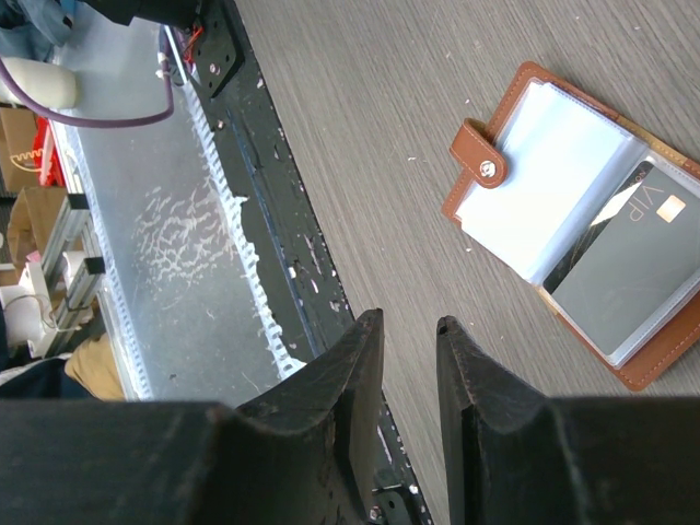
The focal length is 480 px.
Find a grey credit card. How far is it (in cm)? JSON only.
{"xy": [653, 246], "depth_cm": 22.5}
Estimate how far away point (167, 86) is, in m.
0.540
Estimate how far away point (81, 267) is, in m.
0.747
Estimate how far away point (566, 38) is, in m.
0.257
